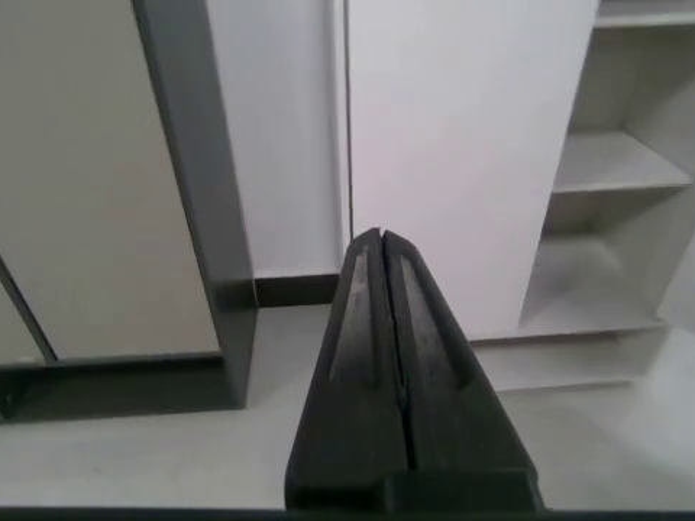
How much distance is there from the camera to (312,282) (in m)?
1.08

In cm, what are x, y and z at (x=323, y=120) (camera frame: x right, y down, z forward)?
(-4.4, -25.7, 87.2)

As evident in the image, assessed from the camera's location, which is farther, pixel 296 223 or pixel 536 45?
pixel 296 223

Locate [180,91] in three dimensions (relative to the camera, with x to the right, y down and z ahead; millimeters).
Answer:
(-210, -211, 590)

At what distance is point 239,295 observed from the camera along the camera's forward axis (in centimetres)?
89.7

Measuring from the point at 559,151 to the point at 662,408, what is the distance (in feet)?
1.93

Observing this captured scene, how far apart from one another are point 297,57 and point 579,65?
0.46m

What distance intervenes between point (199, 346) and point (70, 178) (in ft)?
1.06

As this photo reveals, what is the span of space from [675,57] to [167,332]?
0.94m

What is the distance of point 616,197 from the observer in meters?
0.93

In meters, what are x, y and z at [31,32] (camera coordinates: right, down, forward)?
(-0.330, -0.238, 0.488)

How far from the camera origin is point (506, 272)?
29.23 inches

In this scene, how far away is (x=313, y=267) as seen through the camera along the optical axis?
107.6 centimetres

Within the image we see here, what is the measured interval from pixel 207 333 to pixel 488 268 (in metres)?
0.46

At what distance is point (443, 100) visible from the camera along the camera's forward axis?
57.3 centimetres

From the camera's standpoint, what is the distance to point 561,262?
938mm

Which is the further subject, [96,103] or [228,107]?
[228,107]

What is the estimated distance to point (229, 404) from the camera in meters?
0.87

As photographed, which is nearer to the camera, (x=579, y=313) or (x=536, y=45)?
(x=536, y=45)

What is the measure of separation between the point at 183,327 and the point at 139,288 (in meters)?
0.09

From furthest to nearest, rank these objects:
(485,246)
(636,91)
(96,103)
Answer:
(636,91) > (485,246) > (96,103)

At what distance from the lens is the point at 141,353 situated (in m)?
0.77

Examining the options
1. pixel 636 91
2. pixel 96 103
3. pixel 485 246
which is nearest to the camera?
pixel 96 103
